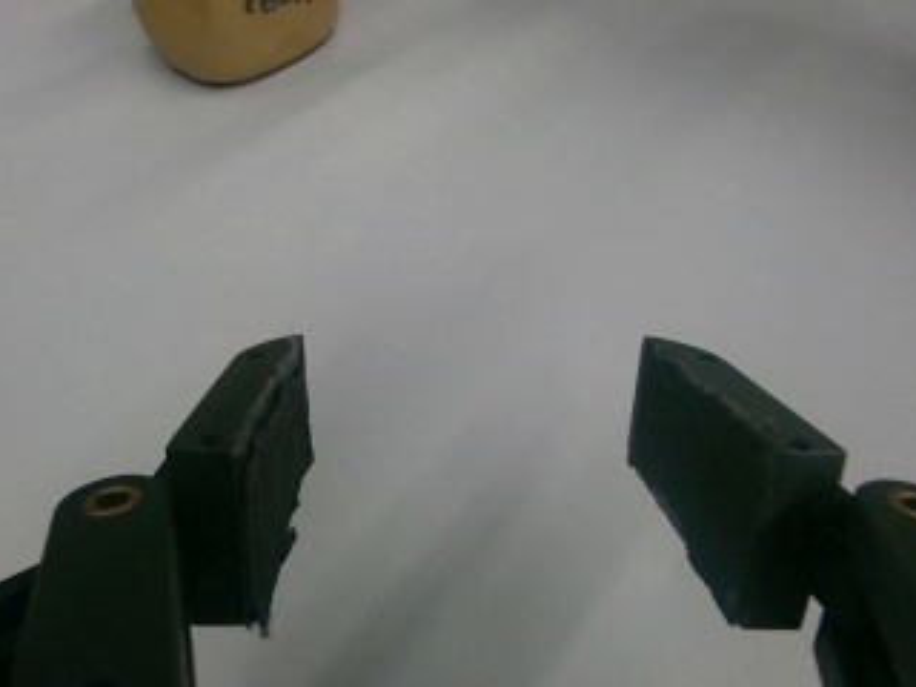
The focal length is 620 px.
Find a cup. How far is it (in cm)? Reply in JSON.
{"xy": [239, 38], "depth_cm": 24.4}
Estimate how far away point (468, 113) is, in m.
0.258
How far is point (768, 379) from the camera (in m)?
0.193
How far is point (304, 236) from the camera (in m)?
0.219
